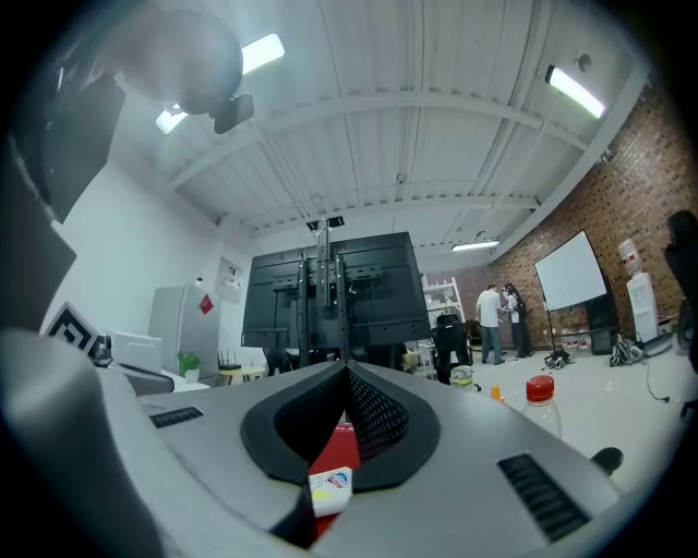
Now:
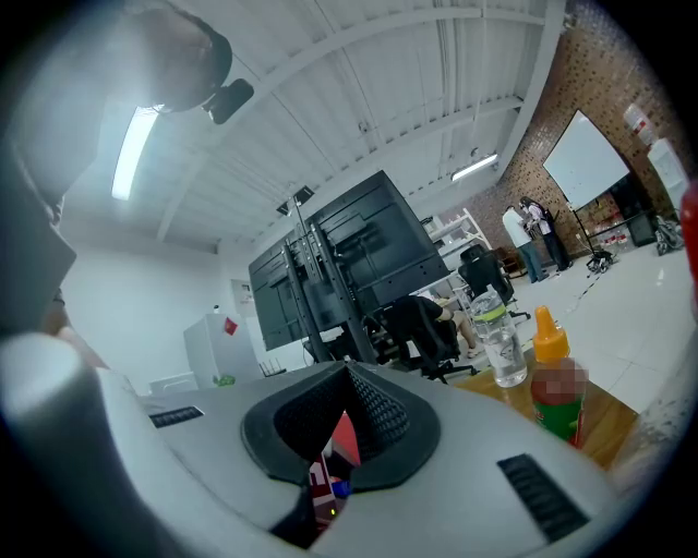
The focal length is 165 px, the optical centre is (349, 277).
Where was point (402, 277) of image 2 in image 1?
[396, 328]
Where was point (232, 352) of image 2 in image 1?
[199, 331]
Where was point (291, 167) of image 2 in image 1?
[325, 183]
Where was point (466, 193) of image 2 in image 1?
[458, 264]
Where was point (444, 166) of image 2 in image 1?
[450, 235]
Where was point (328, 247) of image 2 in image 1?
[345, 281]
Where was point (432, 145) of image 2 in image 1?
[447, 215]
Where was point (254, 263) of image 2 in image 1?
[261, 258]
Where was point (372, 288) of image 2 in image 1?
[368, 328]
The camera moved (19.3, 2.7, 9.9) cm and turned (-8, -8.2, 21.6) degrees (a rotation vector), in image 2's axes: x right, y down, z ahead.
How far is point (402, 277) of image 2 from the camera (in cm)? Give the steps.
In image 1: (396, 328)
Lens distortion: small
With the camera's turn undone = (396, 328) rotated by (8, 8.2, -21.6) degrees = (433, 281)
Disparity in x = 433 - 402 = 31 px
Pixels from centre = 433 - 349 = 84 px
Depth = (focal length * move right - pixels from centre * move ahead) / disparity = (165 * 19.3 - 84 * 9.9) / 31 = (3184.5 - 831.6) / 31 = 2352.9 / 31 = 75.9 cm
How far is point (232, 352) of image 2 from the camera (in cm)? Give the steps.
In image 1: (199, 331)
Lens distortion: too large to triangulate
Estimated depth: about 141.5 cm
